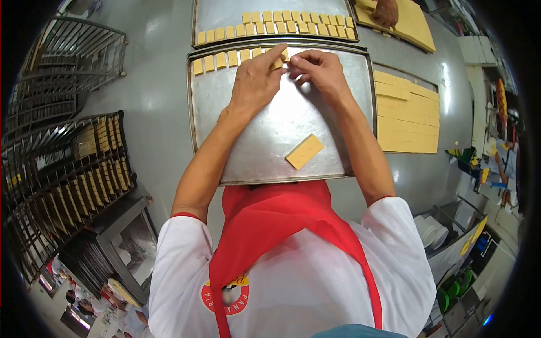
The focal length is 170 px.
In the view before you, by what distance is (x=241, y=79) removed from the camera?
0.829 ft

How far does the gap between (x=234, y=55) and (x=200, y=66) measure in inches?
3.12

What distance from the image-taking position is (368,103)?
34.2 cm

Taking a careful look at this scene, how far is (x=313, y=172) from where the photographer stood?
400 mm

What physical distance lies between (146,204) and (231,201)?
1395mm

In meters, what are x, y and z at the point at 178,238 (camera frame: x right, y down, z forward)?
(-0.135, 0.100, 0.236)

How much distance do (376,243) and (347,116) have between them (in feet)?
0.75

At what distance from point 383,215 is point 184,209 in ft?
1.23

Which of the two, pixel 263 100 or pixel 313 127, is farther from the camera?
pixel 313 127

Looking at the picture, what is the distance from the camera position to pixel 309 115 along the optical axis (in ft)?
1.18

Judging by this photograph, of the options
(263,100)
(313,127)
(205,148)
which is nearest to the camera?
(263,100)

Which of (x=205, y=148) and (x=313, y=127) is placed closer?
(x=205, y=148)

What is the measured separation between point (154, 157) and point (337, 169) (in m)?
1.54

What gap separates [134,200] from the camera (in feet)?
4.17

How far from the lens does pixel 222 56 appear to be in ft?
1.02

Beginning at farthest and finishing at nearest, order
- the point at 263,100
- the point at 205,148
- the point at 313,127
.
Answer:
the point at 313,127 > the point at 205,148 > the point at 263,100

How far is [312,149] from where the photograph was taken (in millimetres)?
362

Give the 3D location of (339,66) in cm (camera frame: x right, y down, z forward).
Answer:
(13.6, -19.7, 24.8)

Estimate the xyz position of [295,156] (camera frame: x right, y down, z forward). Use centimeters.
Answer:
(6.5, -4.0, 36.7)

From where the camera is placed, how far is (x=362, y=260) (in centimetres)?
20.7

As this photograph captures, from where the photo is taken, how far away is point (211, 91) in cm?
34.3

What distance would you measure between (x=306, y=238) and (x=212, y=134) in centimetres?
24.3
